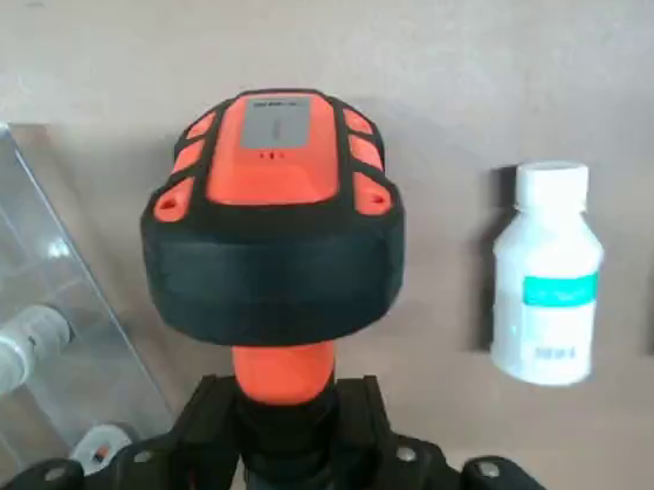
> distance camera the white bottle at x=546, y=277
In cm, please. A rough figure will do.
20 centimetres
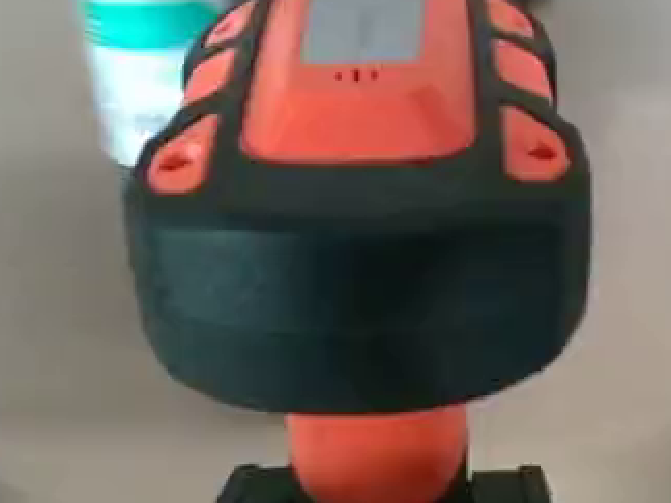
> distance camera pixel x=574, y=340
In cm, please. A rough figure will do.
31 centimetres
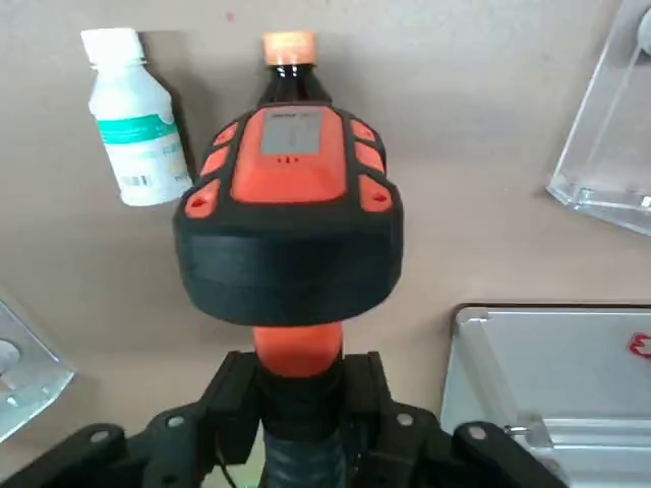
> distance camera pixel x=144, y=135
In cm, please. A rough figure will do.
23 centimetres
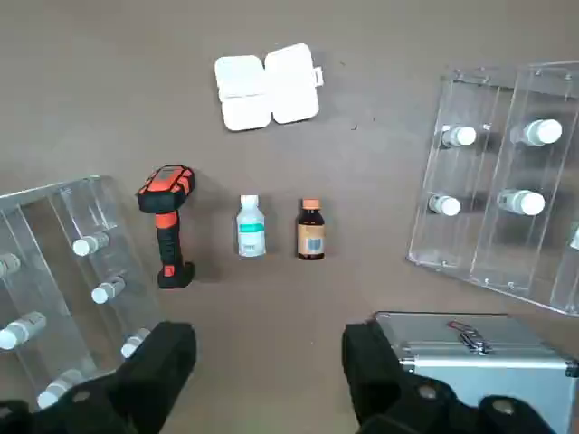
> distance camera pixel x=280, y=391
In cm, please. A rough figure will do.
66 centimetres
